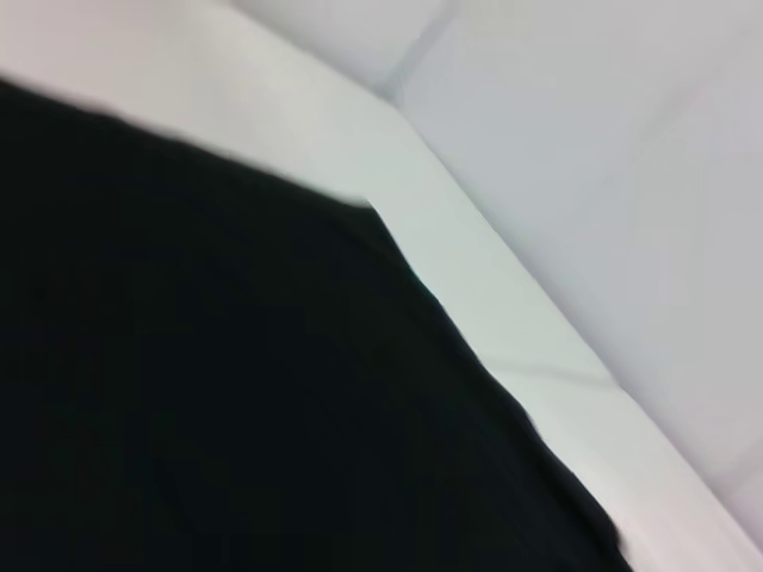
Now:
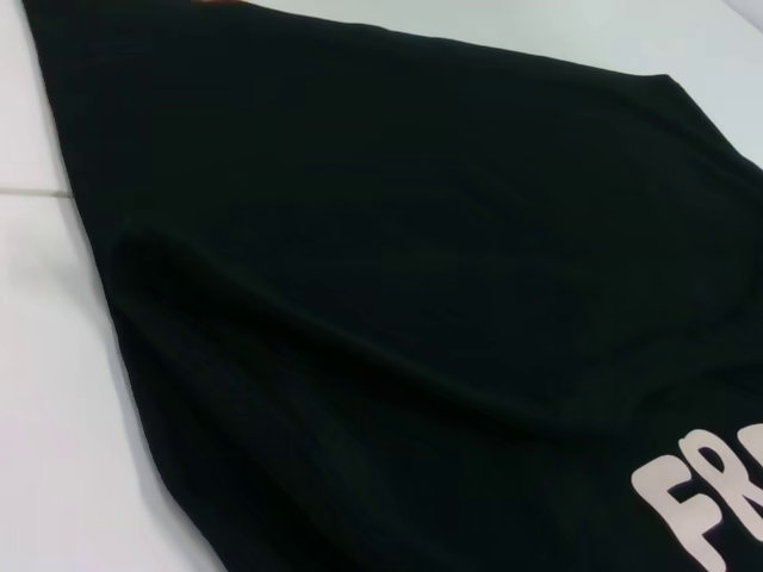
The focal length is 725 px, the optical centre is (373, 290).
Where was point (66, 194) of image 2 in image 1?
out of view
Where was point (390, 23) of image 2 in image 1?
[130, 115]
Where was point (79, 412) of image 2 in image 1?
out of view
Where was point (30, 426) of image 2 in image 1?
out of view
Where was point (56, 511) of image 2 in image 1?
out of view
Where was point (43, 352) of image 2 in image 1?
out of view
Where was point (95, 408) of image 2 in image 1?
out of view
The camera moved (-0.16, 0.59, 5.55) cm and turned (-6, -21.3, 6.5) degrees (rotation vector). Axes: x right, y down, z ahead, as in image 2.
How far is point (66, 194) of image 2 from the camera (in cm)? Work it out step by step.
In image 1: out of view, so can't triangulate
Depth ≈ 28.4 cm
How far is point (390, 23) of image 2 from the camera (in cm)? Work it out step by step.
In image 1: (130, 115)
Lens distortion: small
With the camera's turn undone = (130, 115) rotated by (6, 21.3, -6.5) degrees = (383, 57)
Disparity in y = 57 - 23 = 34 px
Pixels from centre = 57 - 290 = -233 px
Depth = (focal length · move down - pixels from centre · move ahead) / disparity = (725 · 0.59 - (-233) · 5.55) / 34 = (427.75 - (-1293.15)) / 34 = 1720.9 / 34 = 50.6 cm
